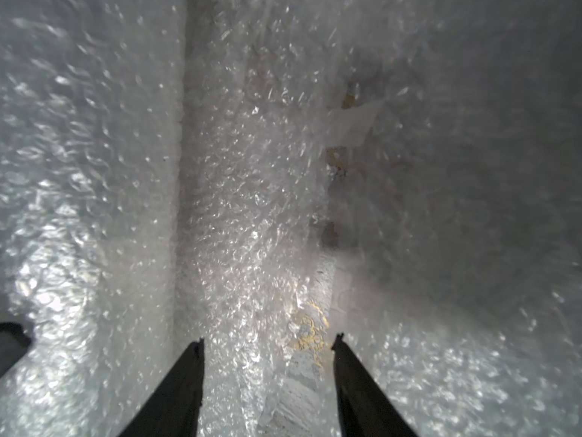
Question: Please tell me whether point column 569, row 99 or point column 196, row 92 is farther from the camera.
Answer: point column 196, row 92

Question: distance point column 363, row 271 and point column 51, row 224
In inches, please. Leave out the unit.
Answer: 5.2

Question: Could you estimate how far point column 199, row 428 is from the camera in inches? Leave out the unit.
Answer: 7.7

